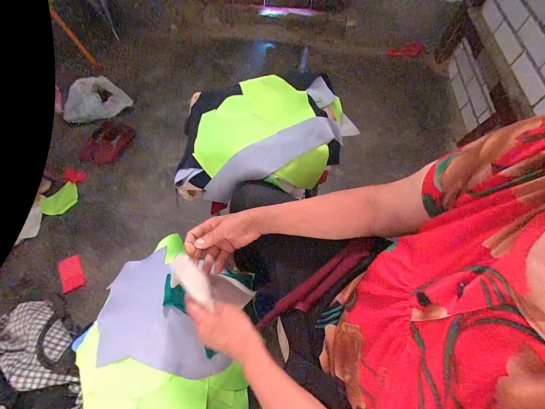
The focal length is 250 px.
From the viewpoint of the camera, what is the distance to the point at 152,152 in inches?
43.02

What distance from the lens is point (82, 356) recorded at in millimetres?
469

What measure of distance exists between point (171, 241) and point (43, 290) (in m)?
0.600

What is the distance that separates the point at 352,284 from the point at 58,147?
1276 millimetres

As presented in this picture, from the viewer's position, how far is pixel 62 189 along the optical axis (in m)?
1.048

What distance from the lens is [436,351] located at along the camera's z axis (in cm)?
20.0

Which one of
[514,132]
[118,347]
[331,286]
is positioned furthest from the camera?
[118,347]

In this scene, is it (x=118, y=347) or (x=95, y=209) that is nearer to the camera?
(x=118, y=347)

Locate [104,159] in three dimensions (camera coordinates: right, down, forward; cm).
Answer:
(-73.0, -19.5, 108.1)

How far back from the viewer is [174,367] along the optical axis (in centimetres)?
45.1

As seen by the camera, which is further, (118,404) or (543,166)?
(118,404)

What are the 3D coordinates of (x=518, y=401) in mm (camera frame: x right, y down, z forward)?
(140, 112, 141)

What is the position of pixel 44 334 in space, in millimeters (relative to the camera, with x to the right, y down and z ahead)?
(-635, 363, 692)

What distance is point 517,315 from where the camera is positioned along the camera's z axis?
155mm

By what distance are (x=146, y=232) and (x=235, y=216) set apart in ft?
2.247

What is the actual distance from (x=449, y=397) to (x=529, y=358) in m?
0.063

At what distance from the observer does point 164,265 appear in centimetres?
53.9

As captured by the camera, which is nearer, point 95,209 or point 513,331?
point 513,331

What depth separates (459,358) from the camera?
18.1 cm

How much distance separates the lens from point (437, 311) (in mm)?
211

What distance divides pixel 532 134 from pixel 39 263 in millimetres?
1273

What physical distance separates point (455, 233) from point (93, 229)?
1.150m

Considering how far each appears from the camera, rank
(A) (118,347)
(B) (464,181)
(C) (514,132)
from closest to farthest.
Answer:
1. (C) (514,132)
2. (B) (464,181)
3. (A) (118,347)
